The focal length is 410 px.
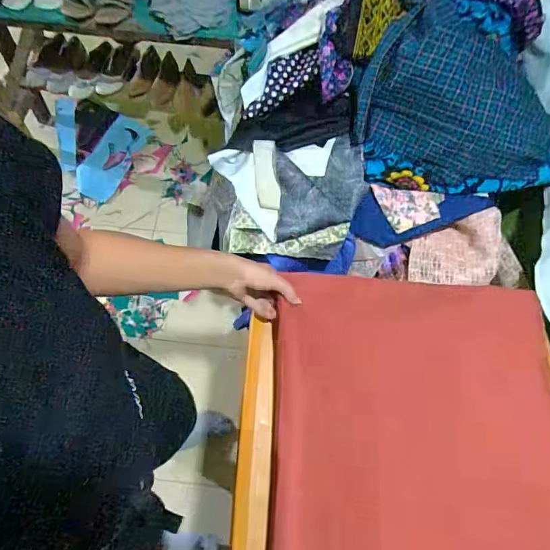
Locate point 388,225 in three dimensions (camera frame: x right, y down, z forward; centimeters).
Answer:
(23.0, -10.2, 85.5)

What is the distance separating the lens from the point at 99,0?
42.76 inches

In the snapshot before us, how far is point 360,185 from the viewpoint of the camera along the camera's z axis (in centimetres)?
85.3

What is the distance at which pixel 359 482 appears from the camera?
2.433 ft

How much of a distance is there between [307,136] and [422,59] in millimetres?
248

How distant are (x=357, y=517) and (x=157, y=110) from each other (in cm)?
156.5

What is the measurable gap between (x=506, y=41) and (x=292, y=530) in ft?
3.520

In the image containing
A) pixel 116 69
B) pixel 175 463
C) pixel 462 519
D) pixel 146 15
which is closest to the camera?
pixel 462 519

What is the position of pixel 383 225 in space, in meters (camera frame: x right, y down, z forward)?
(0.219, -0.102, 0.853)

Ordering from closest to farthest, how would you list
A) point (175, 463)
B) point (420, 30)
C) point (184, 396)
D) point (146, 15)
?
point (420, 30) < point (184, 396) < point (146, 15) < point (175, 463)

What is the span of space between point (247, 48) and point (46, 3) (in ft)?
2.003

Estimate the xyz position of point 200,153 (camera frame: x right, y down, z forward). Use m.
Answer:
(-0.307, -0.500, 1.671)

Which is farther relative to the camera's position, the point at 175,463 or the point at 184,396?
the point at 175,463

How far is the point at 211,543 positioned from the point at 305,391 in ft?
2.078

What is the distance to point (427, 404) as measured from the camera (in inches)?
28.72

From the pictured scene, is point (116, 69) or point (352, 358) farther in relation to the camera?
point (116, 69)

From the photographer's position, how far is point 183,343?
1.354 metres

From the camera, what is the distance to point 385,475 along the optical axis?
73.8cm

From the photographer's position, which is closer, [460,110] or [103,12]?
[460,110]

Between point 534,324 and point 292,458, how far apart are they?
0.465 m

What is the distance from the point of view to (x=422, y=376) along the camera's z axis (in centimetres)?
73.1

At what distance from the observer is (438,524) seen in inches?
27.16

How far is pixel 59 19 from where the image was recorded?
3.586 feet
